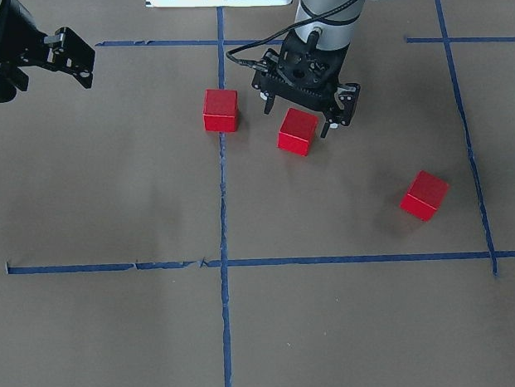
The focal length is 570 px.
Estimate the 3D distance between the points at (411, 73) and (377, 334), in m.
0.454
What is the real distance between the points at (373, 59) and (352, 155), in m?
0.199
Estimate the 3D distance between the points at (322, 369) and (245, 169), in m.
0.318
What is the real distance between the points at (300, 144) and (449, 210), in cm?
25.0
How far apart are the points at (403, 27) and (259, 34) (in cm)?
25.9
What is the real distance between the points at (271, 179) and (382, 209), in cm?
17.8
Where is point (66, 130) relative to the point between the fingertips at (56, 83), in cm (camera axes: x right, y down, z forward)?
-4.4, 4.4, 16.5
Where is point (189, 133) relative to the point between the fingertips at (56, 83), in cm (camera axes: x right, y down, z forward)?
15.2, 4.7, 17.0
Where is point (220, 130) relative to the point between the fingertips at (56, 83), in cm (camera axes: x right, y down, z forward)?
20.2, 4.3, 16.6
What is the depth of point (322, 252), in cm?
84.8
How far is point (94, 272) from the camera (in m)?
0.822
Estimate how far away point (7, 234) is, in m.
0.842
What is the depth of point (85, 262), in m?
0.825
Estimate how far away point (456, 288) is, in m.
0.836
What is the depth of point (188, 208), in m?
0.870
